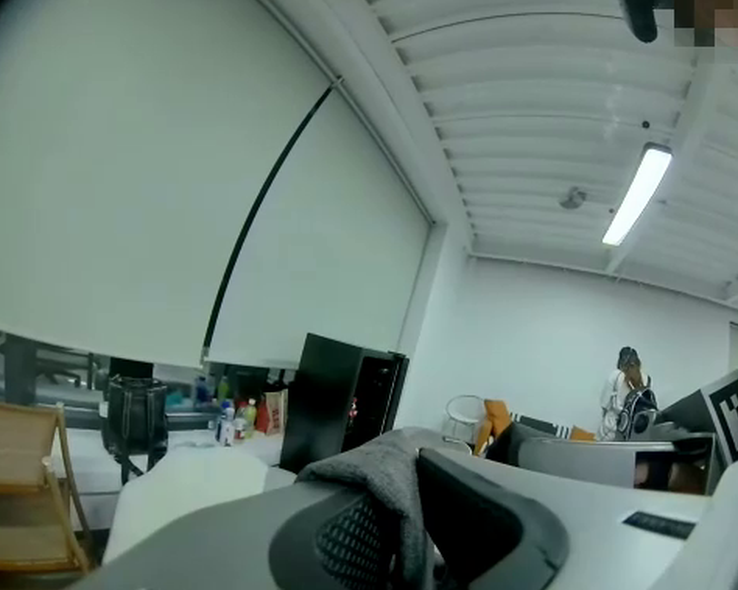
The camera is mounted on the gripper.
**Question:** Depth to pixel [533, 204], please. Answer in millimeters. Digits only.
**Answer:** 2102

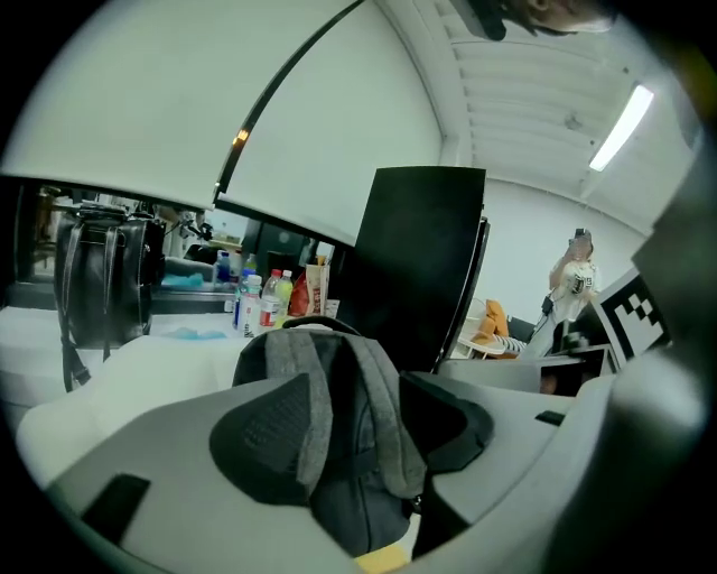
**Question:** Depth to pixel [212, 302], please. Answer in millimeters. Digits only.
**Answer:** 511

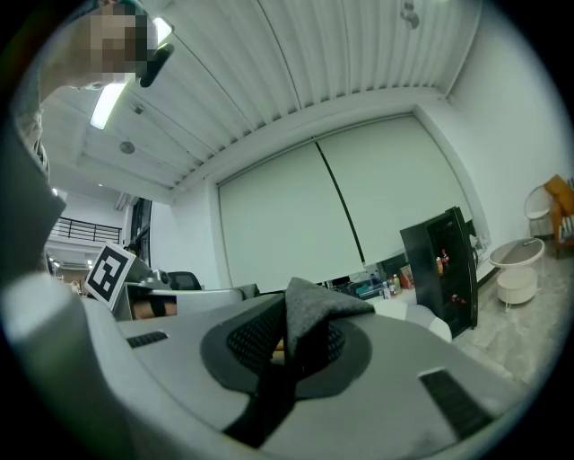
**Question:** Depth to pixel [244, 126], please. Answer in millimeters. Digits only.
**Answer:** 1601

